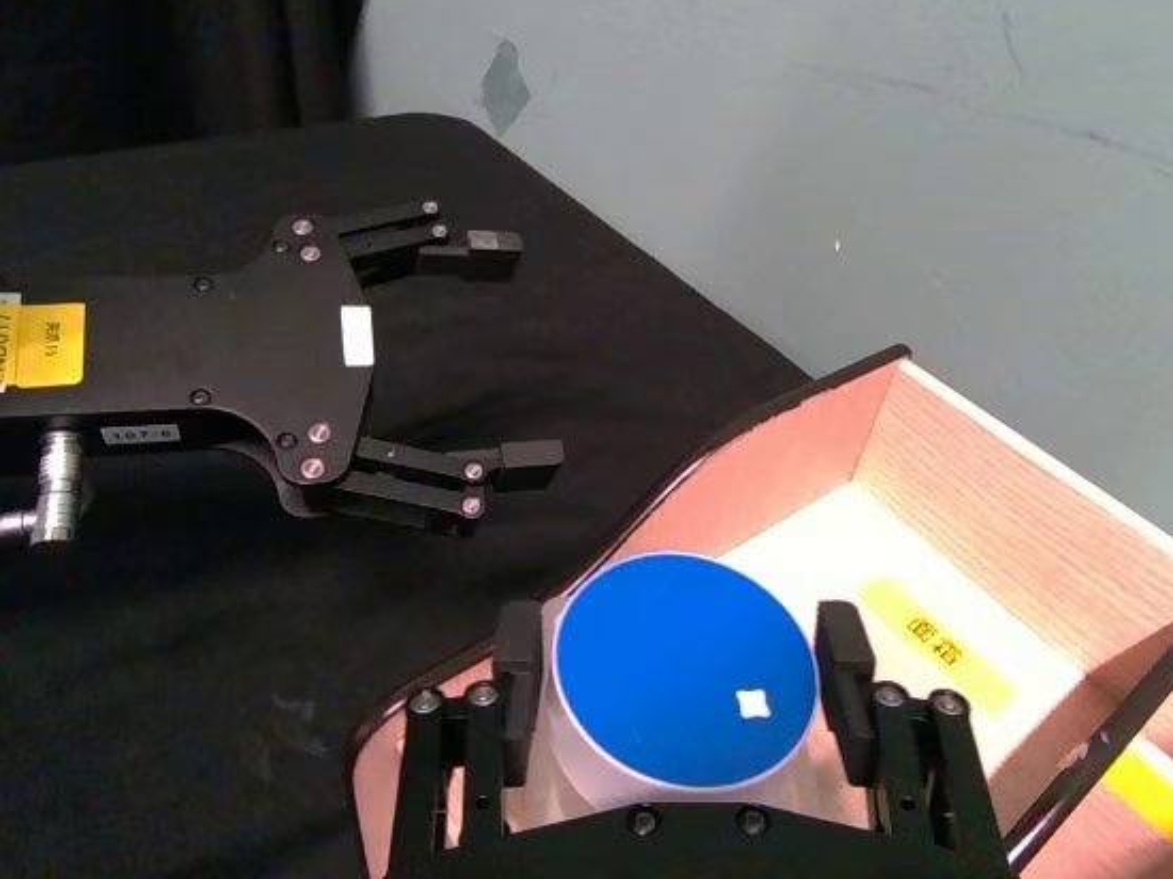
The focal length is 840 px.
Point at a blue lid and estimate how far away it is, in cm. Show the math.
Pixel: (685, 668)
Edges: (592, 578), (779, 765)
Size in the image = √((779 − 592)² + (765 − 578)²) = 264 px
Actual size ≈ 4.4 cm
Depth = focal length × actual size / size in the image = 840 × 4.4 / 264 = 14.0 cm
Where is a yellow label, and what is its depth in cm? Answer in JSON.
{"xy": [928, 636], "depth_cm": 24.8}
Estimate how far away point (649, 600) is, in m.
0.151
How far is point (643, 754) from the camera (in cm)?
13.3
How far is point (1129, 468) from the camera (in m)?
0.365
